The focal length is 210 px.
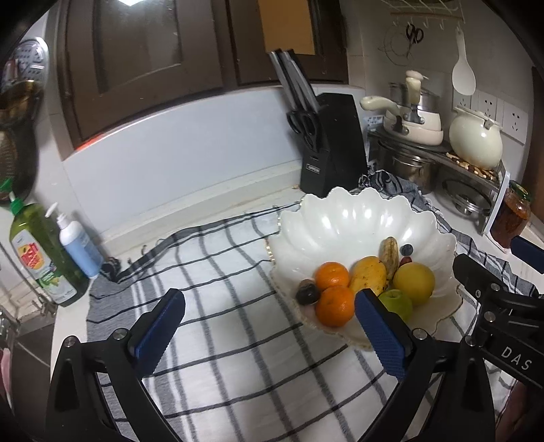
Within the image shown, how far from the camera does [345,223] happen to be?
0.35 metres

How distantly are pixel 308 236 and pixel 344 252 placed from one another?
0.07m

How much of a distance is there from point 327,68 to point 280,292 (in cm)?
60.6

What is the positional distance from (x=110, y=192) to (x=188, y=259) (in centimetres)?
22.3

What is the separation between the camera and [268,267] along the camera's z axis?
0.32 metres

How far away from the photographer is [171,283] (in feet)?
1.05

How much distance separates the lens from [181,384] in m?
0.19

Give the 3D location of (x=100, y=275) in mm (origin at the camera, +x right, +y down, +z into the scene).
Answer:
(-340, 89, 313)

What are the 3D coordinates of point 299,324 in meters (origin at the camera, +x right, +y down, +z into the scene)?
(0.038, 0.119, 0.246)

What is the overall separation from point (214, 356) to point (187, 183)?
33.9cm

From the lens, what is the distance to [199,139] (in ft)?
1.22

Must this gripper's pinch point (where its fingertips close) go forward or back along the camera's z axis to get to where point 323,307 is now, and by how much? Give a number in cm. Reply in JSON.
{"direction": "forward", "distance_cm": 8.4}

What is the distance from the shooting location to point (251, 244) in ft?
1.22

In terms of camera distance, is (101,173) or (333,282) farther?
(101,173)

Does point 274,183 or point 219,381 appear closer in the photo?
point 219,381

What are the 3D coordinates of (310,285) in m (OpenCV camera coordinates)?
(0.047, 0.063, 0.233)

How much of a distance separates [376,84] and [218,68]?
461 mm

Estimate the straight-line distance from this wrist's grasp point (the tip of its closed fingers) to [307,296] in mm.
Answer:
112

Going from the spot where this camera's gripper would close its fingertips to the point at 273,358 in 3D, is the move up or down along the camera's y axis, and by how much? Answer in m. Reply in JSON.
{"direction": "down", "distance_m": 0.115}

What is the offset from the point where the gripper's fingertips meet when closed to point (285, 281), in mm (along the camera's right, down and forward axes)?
(19, 24, 109)

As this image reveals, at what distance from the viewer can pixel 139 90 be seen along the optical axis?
28.5 cm

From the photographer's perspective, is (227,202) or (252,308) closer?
(252,308)

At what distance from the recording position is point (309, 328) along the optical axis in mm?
240

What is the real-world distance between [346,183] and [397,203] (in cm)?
15.6

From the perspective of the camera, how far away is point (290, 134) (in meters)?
0.46

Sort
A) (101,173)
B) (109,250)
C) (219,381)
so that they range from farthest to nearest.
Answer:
(109,250)
(101,173)
(219,381)

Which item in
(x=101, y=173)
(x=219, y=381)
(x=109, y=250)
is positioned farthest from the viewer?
(x=109, y=250)
